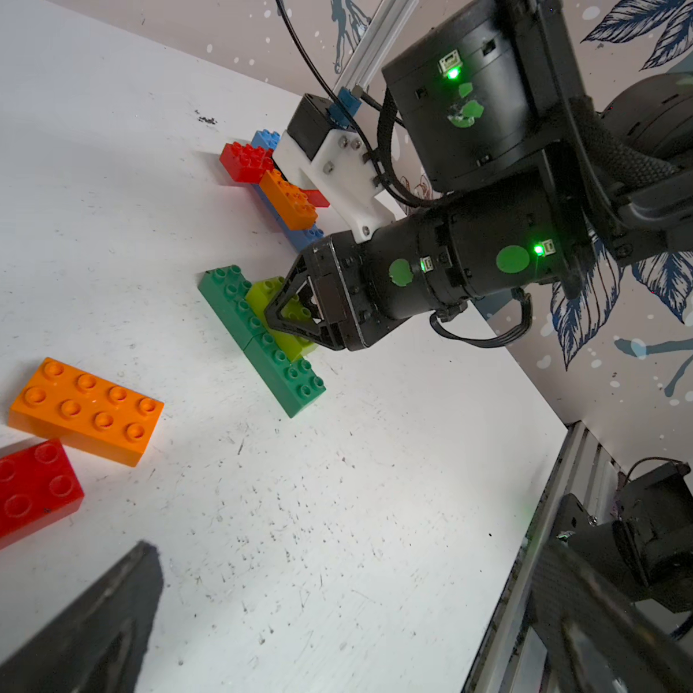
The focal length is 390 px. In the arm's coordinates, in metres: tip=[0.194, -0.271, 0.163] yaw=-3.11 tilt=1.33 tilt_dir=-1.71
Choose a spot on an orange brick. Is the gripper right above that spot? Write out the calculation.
Orange brick: at (73, 408)
Where the gripper would land: (159, 661)
Offset right in the image ≈ -0.080 m
Offset up in the image ≈ 0.089 m
Image right, in the arm's axes = (cos(yaw), sin(yaw)) = (cos(-3.11), sin(-3.11)) = (-1.000, -0.032)
Image up, in the arm's axes = (-sin(yaw), cos(yaw)) = (0.032, -1.000)
Move = offset right × image right + offset up × image up = -0.080 × (-1.000, -0.032) + 0.089 × (0.032, -1.000) = (0.083, -0.086) m
Target = tip + move = (0.194, -0.271) + (0.083, -0.086) = (0.277, -0.357) m
Distance to move = √(0.083² + (-0.086)²) = 0.120 m
Lined up (within 0.02 m)? 0.120 ≥ 0.02, so no
